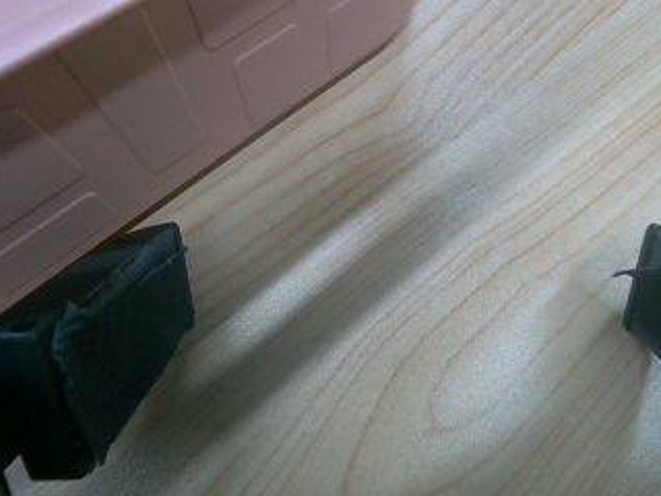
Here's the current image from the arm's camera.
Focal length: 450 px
Seen from the camera, pixel (577, 418) lies at a depth of 8.3cm.
The tub at pixel (91, 125) sits 7.8cm from the camera.
The estimated depth of pixel (217, 408) from the camera is 9.0cm.
